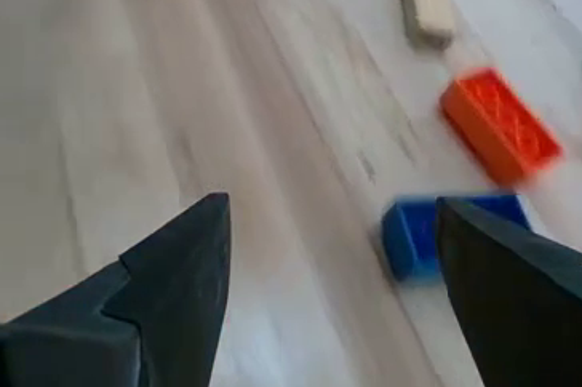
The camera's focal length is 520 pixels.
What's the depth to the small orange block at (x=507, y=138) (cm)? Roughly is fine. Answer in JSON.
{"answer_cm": 27}

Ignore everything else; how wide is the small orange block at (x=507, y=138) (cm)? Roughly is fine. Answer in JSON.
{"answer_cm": 4}

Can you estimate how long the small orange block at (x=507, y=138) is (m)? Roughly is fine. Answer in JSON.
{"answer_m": 0.06}

